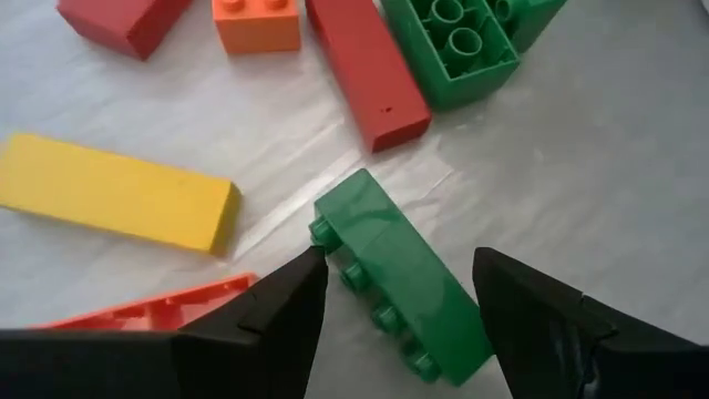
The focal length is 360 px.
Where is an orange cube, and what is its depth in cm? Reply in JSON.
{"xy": [257, 22], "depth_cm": 13.7}
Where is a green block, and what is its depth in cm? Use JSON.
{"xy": [401, 285], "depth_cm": 10.1}
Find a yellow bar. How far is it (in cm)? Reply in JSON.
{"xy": [116, 194], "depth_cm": 11.7}
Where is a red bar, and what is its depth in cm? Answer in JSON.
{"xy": [366, 72], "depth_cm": 13.7}
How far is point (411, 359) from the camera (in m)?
0.102
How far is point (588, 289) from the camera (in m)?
0.139
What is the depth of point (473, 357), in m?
0.097
